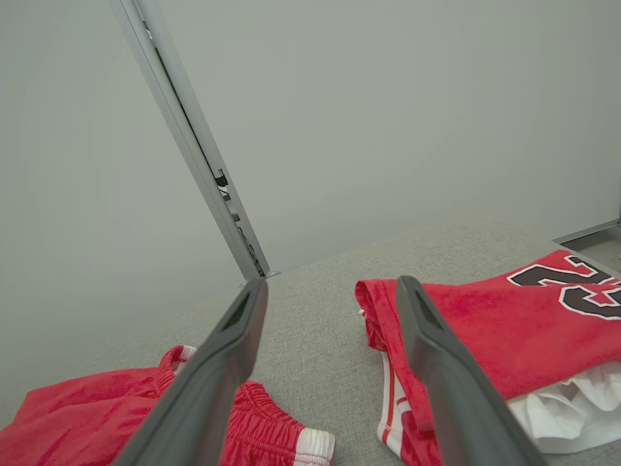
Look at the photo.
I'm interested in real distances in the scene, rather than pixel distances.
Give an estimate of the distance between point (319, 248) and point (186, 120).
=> 15 inches.
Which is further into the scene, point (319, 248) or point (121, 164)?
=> Point (319, 248).
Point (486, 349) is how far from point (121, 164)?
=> 28 inches.
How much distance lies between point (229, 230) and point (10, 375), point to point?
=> 17 inches.
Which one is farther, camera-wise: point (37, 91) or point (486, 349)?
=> Point (37, 91).
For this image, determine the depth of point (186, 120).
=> 26 inches.
